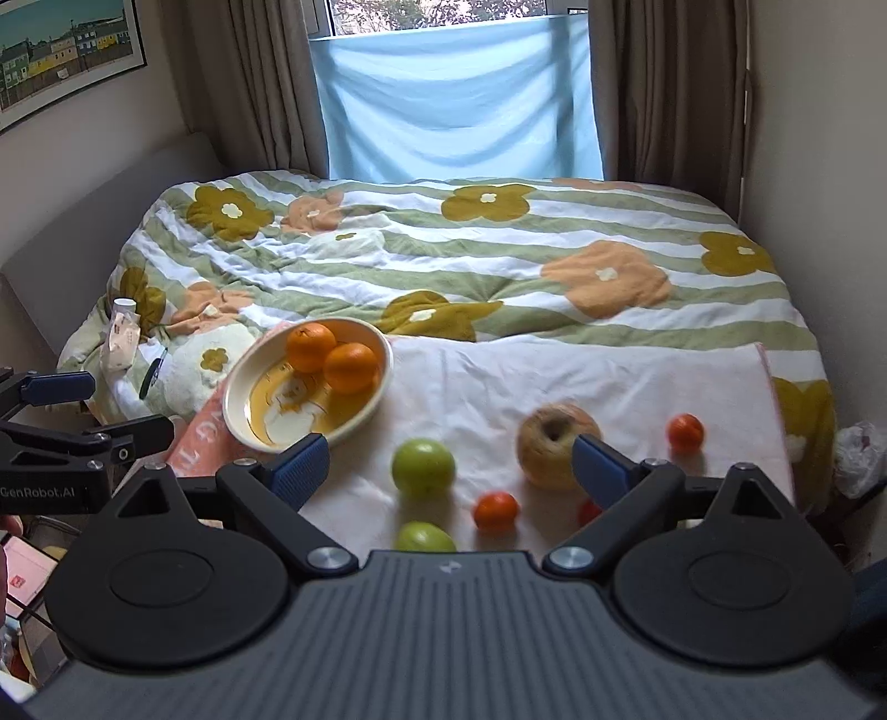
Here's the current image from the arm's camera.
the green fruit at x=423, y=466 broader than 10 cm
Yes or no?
no
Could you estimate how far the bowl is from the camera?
approximately 43.6 cm
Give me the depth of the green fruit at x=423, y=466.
approximately 32.0 cm
